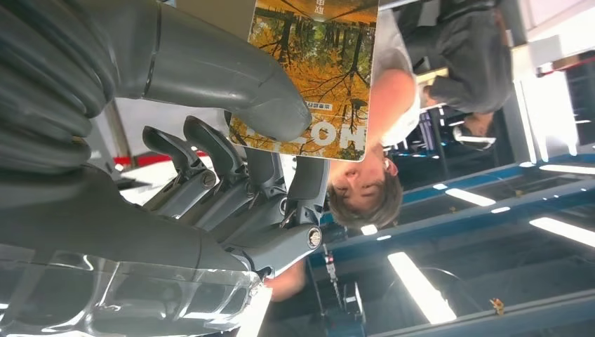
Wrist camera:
Seen from the camera, which is farther off, the point at [484, 106] or the point at [553, 205]? Reply in plain English. The point at [553, 205].
Checking: how far is the point at [484, 106] from the point at [551, 324]? Reply in plain English. Close to 1.49 m.
Please report the distance between the lens and the point at [489, 57]. Reply in plain English. Around 1.85 m.
What's the distance from my viewpoint to the point at [551, 324]? Reply in plain English. Around 1.96 m.
Is the point at [508, 86] less than 0.84 m out from the lens? Return a boolean. false
